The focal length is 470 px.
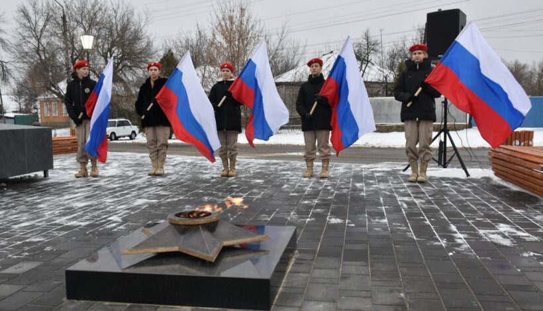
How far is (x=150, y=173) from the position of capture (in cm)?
922

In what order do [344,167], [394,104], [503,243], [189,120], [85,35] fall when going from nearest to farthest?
[503,243] → [189,120] → [344,167] → [85,35] → [394,104]

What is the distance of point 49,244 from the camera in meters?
4.38

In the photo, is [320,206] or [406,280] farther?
[320,206]

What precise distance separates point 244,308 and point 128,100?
35.6 meters

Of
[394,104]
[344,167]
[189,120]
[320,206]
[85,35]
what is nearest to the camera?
[320,206]

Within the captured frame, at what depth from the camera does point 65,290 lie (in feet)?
10.6

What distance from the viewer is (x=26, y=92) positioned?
6047cm

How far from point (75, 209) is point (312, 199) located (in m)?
3.12

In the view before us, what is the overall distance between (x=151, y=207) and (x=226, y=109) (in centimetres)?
313

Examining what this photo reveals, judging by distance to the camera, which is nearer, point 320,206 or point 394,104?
point 320,206

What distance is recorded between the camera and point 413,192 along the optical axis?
690 centimetres

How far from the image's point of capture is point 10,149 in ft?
25.7

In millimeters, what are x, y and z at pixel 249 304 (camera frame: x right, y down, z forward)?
(-138, 924, 2904)

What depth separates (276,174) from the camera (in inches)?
365

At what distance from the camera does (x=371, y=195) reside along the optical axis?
22.2 ft

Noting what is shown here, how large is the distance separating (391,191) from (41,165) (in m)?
6.19

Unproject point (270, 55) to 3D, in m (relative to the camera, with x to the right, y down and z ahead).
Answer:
(-0.08, -7.69, 35.81)

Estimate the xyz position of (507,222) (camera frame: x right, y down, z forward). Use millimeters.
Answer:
(2550, 719, 5047)

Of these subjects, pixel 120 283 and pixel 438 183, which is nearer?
pixel 120 283

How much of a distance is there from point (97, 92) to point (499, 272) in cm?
725

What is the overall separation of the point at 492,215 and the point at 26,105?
74448 millimetres

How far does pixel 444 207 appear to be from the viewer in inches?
229
